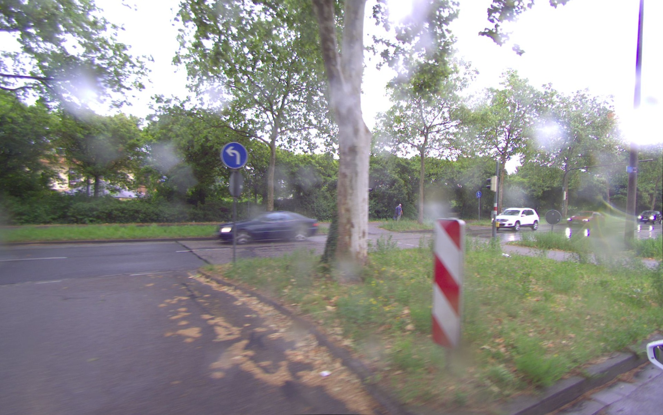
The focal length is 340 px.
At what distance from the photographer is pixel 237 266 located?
6784 millimetres

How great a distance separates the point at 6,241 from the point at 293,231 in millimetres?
10445

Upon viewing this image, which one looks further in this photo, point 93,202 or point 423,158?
point 423,158

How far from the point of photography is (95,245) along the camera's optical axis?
12193mm

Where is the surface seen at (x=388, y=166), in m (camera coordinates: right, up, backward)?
(4.39, 3.42, -27.56)

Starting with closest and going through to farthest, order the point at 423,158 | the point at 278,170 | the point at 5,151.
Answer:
the point at 5,151, the point at 278,170, the point at 423,158

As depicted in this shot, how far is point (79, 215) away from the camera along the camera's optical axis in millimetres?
18777

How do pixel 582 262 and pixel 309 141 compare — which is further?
pixel 309 141

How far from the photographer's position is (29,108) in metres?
16.7

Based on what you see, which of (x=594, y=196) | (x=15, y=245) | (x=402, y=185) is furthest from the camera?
(x=594, y=196)

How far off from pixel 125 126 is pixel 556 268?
76.2 feet

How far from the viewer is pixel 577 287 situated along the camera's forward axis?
5.88 meters

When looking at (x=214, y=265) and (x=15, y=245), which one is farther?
(x=15, y=245)

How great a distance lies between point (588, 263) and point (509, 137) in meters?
24.1

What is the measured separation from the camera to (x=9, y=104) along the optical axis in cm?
1642

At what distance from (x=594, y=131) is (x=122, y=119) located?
39337 millimetres

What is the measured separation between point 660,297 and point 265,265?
271 inches

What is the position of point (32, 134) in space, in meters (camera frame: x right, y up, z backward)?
(-16.71, 4.04, -18.86)

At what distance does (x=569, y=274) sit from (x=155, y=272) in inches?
361

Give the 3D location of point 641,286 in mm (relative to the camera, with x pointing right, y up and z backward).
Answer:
(5410, -1296, -5975)

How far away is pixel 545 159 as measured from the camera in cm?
3563

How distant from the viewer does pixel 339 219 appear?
246 inches

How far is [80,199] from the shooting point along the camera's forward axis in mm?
19721
